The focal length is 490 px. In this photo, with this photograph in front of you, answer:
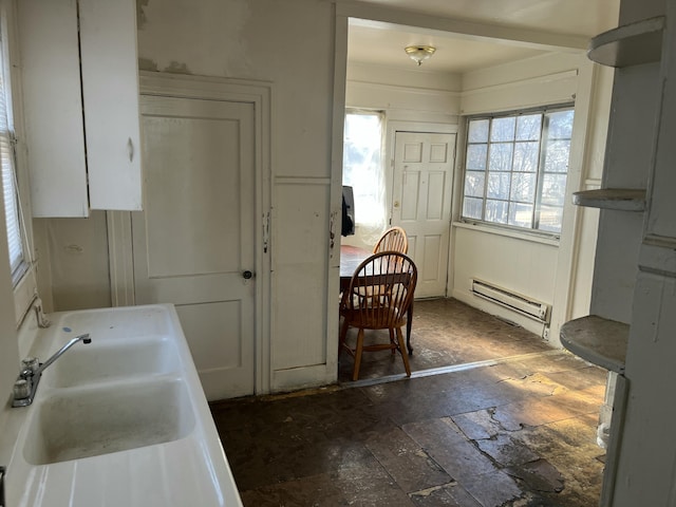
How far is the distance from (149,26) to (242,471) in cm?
237

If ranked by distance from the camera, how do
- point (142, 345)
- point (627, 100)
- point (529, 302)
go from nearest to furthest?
point (627, 100)
point (142, 345)
point (529, 302)

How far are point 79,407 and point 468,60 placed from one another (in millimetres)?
4483

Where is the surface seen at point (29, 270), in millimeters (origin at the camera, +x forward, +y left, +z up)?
(1920, 1219, -69)

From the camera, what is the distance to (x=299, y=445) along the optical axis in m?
2.67

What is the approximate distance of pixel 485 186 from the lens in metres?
5.23

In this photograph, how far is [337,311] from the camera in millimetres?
3340

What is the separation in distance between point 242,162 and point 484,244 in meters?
3.16

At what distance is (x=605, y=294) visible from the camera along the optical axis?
4.89 ft

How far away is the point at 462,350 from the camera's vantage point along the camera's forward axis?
163 inches

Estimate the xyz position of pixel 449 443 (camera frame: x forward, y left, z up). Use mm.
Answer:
(2717, -622, -1058)

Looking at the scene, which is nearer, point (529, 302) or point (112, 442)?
point (112, 442)

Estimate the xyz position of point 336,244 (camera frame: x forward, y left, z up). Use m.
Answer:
(3.27, 0.01, 0.06)

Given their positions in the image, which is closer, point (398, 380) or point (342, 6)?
point (342, 6)

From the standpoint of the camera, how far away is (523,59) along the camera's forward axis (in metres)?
4.58

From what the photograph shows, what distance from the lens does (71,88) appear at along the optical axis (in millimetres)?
1869

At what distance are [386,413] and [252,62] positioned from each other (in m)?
2.27

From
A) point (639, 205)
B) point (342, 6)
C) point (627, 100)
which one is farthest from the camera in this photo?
point (342, 6)

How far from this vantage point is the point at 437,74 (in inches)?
208

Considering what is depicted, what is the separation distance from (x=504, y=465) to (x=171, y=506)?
2.02 metres

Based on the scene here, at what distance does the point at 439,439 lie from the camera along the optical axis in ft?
9.01

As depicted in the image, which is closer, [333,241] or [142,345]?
[142,345]

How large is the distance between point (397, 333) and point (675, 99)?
2.84m
